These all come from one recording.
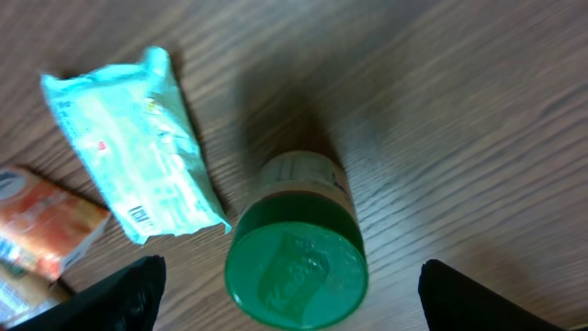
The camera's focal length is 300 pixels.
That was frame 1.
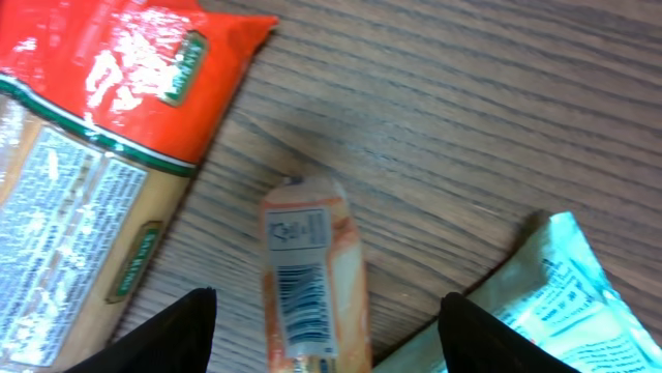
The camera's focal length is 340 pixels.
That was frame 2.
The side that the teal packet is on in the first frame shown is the left.
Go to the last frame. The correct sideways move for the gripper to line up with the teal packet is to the right.
